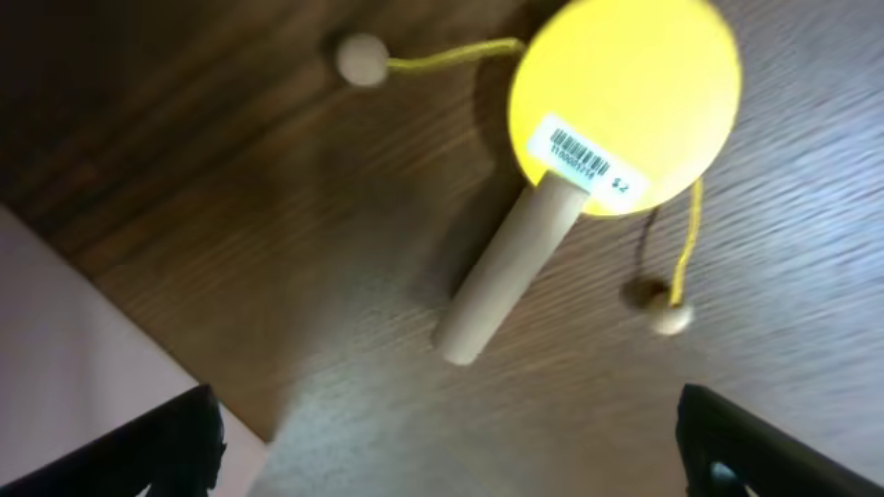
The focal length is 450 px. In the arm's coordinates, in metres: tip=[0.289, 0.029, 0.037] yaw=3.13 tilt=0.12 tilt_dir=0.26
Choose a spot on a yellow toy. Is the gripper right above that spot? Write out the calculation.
Yellow toy: at (625, 91)
Spot straight below the gripper: (452, 319)
Gap right in the picture ≈ 0.037 m
Gap up in the picture ≈ 0.060 m
Picture right, in the arm's axes = (cos(yaw), sin(yaw)) = (cos(3.13), sin(3.13)) = (-1.000, 0.012)
Picture up, in the arm's axes = (-sin(yaw), cos(yaw)) = (-0.012, -1.000)
Move = gap right × picture right + gap up × picture up = 0.037 × (-1.000, 0.012) + 0.060 × (-0.012, -1.000) = (-0.038, -0.060) m
Goal = tip + move = (0.289, 0.029) + (-0.038, -0.060) = (0.251, -0.031) m
Distance to move = √((-0.038)² + (-0.060)²) = 0.071 m
Lined up (within 0.02 m)? 0.071 ≥ 0.02, so no
